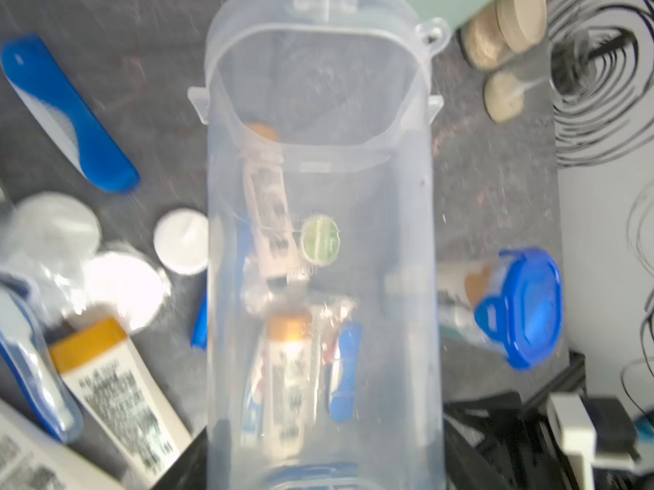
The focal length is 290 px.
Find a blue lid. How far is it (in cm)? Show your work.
Location: (526, 326)
Edge pixels: (506, 349), (547, 254)
Span in pixels = √((547 - 506)² + (349 - 254)²) = 103 px
Real span ≈ 8.2 cm
Depth = focal length × real span / span in pixels = 290 × 8.2 / 103 = 23.1 cm
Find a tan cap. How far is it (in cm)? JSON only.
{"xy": [526, 20], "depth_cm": 35.1}
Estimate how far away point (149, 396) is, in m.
0.203
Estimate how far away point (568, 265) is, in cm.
60.9
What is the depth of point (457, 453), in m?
0.074
